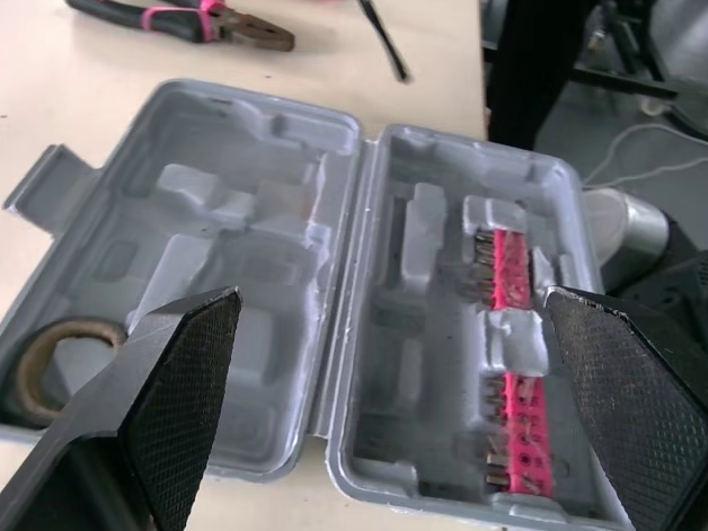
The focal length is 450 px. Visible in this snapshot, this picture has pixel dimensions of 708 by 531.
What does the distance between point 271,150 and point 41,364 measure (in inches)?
6.23

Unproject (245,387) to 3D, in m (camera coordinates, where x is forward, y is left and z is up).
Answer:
(0.180, 0.045, -0.050)

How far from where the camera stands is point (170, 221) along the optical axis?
0.712 feet

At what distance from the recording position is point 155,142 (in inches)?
9.49

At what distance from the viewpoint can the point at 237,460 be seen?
0.538ft

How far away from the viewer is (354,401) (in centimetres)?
16.7

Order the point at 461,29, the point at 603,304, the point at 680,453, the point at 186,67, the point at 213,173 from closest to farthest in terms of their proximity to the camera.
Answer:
the point at 680,453 < the point at 603,304 < the point at 213,173 < the point at 186,67 < the point at 461,29

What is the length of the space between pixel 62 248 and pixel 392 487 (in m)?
0.165

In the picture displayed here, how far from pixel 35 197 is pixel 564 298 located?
0.204 m

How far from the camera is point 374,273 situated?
208 millimetres

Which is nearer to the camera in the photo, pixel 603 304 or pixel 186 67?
pixel 603 304

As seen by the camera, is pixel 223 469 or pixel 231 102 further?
pixel 231 102

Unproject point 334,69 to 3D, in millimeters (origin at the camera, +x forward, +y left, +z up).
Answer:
(313, 14, 139)

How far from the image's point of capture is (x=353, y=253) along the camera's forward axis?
0.689ft

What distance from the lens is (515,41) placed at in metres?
0.872

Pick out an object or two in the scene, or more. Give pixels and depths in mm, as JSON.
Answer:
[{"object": "pliers", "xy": [178, 16], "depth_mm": 295}]

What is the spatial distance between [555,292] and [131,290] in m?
0.172

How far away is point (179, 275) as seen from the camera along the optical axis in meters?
0.193
